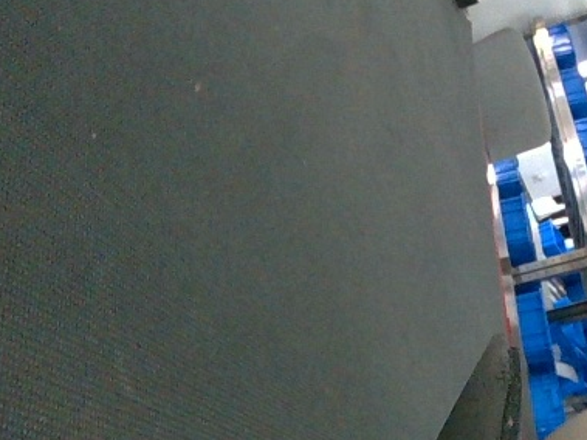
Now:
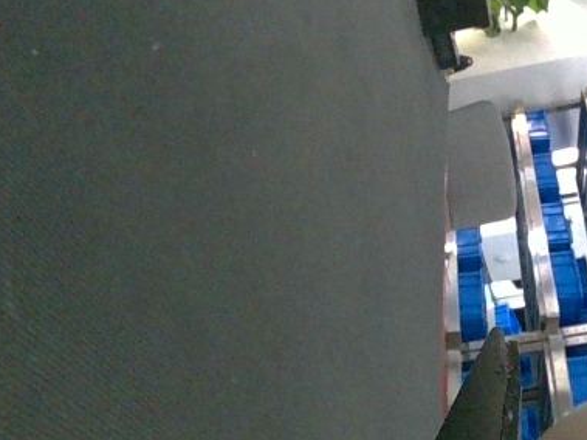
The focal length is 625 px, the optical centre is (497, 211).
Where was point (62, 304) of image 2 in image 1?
[170, 372]
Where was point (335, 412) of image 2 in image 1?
[417, 389]
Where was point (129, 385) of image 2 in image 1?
[240, 427]
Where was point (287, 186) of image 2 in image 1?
[339, 184]
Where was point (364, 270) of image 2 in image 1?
[421, 241]
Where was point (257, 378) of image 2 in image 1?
[346, 382]
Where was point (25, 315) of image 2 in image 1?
[142, 393]
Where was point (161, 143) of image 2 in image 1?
[222, 184]
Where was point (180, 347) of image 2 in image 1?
[276, 377]
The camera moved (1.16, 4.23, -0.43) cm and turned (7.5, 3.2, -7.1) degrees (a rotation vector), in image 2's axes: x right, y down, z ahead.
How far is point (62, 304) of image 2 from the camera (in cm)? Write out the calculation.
In image 1: (170, 372)
Lens distortion: small
Corrected for the turn = (170, 372) rotated by (-7.5, -3.2, 7.1) degrees = (85, 422)
Parallax in y = 422 − 304 = 118 px
Pixels from centre = 422 − 211 = 211 px
Depth = (focal length × move down − pixels from centre × move ahead) / parallax = (625 × 4.23 − 211 × (-0.43)) / 118 = (2643.75 − (-90.73)) / 118 = 2734.48 / 118 = 23.2 cm
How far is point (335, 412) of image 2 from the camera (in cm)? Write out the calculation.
In image 1: (417, 389)
Lens distortion: small
Corrected for the turn = (417, 389) rotated by (-7.5, -3.2, 7.1) degrees = (349, 469)
Parallax in y = 469 − 412 = 57 px
Pixels from centre = 469 − 211 = 258 px
Depth = (focal length × move down − pixels from centre × move ahead) / parallax = (625 × 4.23 − 258 × (-0.43)) / 57 = (2643.75 − (-110.94)) / 57 = 2754.69 / 57 = 48.3 cm
